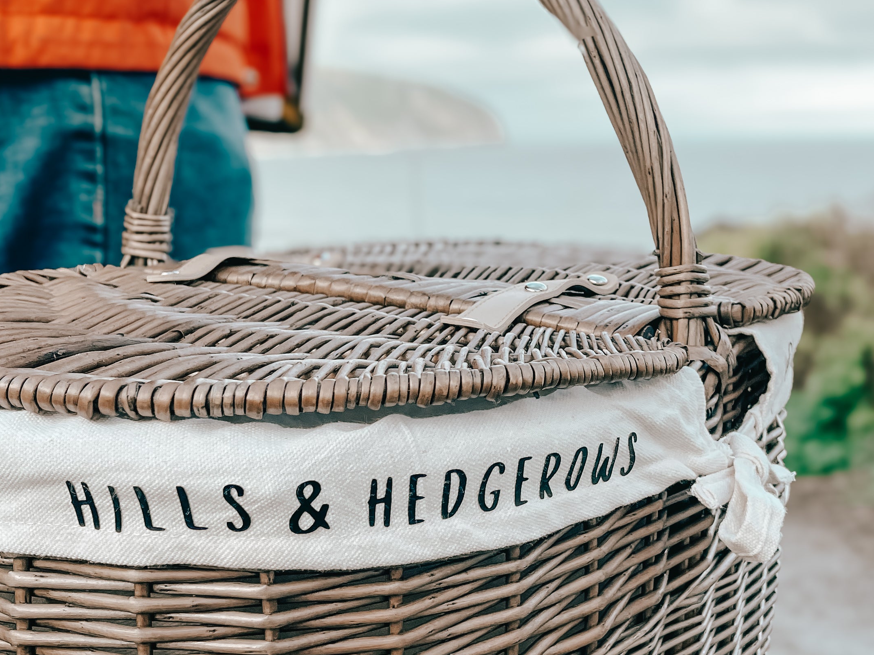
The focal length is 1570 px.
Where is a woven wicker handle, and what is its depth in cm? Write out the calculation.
Position in the image: (572, 17)
Endpoints: (163, 66), (663, 120)
Apparent size = sqrt((663 - 163)^2 + (120 - 66)^2) = 503 px
True size: about 22.3 cm
Distance = focal length * true size / apparent size = 1570 * 22.3 / 503 = 69.6 cm
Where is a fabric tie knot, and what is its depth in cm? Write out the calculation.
Position in the image: (746, 497)
Endpoints: (734, 431), (760, 562)
Apparent size = sqrt((760 - 734)^2 + (562 - 431)^2) = 134 px
True size: about 5.9 cm
Distance = focal length * true size / apparent size = 1570 * 5.9 / 134 = 69.1 cm
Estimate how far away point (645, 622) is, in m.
0.69
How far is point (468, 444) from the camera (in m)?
0.60
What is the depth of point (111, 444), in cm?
58.3
